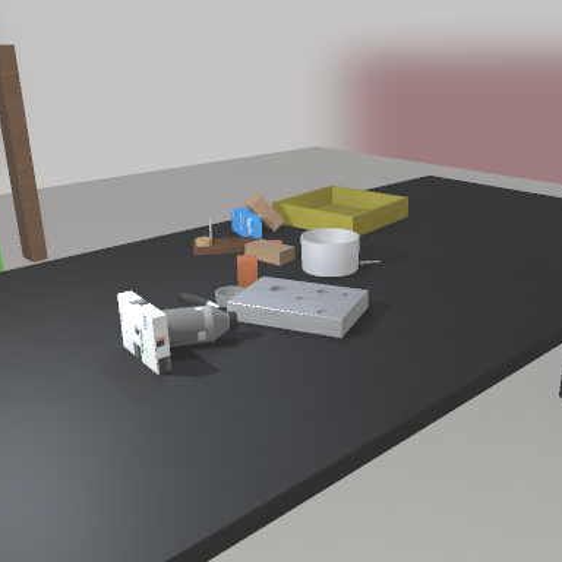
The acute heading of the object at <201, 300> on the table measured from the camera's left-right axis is 38 deg.
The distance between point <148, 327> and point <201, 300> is 10.1 in.
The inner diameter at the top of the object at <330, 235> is 4.6 in.
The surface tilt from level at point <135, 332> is 90 deg.
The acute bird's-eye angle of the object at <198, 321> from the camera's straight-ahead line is 78 deg.
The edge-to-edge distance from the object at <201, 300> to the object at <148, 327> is 6.6 in.
